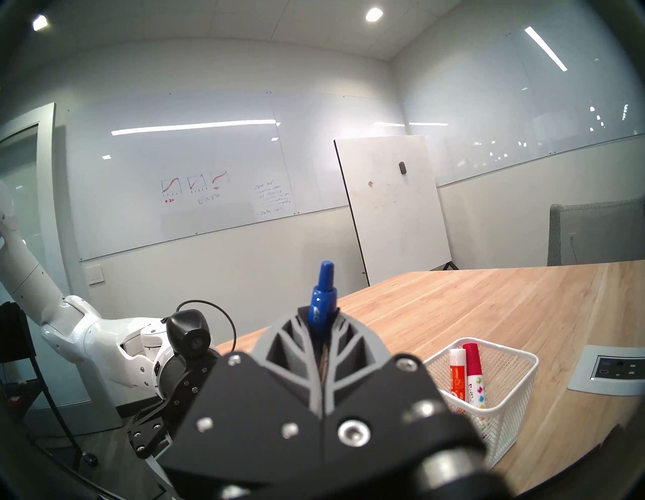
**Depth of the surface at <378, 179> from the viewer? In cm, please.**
232.4 centimetres

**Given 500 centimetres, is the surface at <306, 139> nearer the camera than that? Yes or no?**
Yes

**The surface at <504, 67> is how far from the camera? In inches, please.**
71.6 inches

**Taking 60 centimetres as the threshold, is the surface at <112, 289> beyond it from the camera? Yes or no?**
Yes

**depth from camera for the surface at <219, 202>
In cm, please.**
191.4 centimetres

